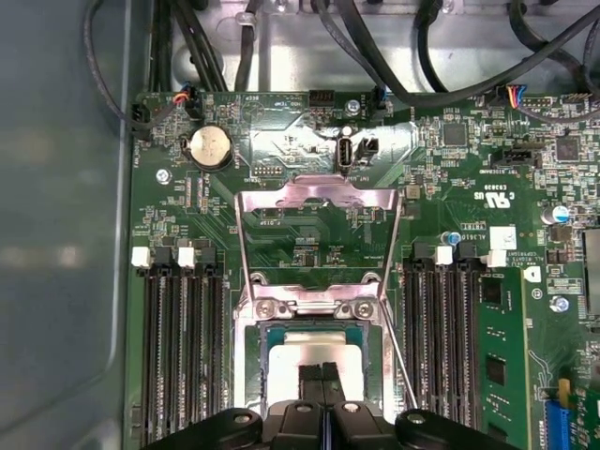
> Can you see whether the green circuit board located at (188, 217) or pixel (76, 343) is farther from the camera? Tell me briefly.
Probably the green circuit board located at (188, 217).
> Range to pixel (300, 275)? Tell me briefly.
Around 181 millimeters.
> depth of pixel (109, 68)
Answer in a sentence.
That's 168 millimeters.
> Give the 3D distance separating the green circuit board located at (188, 217) and pixel (76, 343). Tell me briefly.
About 72 millimeters, straight-line.
> How far from pixel (177, 365) is pixel (438, 382)? Tell me briefly.
Somewhere around 123 millimeters.
> distance from camera to pixel (438, 382)? Tell me briefly.
174 millimeters or so.
> What's the camera depth reading for pixel (478, 263)? Answer in a sentence.
Its depth is about 173 millimeters.
